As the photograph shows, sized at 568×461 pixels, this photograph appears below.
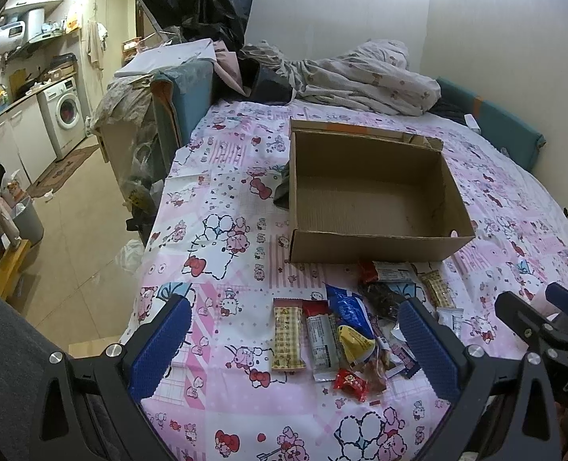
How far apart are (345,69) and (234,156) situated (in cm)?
83.4

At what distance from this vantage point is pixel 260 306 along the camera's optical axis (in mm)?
303

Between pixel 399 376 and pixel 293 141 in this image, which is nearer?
pixel 399 376

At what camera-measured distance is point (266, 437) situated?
0.599 ft

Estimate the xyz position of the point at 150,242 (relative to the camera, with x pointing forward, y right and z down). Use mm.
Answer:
(409, -249, 24)

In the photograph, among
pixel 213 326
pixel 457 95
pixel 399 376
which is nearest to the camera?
pixel 399 376

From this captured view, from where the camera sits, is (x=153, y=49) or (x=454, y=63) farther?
(x=454, y=63)

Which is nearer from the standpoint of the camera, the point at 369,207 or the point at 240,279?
the point at 240,279

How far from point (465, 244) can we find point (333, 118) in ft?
2.37

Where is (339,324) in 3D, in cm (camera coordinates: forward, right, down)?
(24.7, 5.9, 10.2)

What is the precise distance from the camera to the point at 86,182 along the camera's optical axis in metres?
1.35

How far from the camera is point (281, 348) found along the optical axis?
0.25 m

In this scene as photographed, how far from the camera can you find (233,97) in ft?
3.13

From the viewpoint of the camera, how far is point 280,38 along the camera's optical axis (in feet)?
4.15

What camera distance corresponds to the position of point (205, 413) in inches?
7.70

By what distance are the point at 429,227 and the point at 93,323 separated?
1135mm

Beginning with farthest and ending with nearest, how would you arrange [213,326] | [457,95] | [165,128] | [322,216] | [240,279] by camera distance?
[457,95], [165,128], [322,216], [240,279], [213,326]

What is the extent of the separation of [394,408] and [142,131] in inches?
36.93

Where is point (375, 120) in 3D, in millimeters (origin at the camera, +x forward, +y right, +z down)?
(878, 369, -452)

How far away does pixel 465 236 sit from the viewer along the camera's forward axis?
0.31 m

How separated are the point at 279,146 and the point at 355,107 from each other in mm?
580

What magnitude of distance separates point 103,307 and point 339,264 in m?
0.93

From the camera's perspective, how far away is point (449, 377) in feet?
0.18
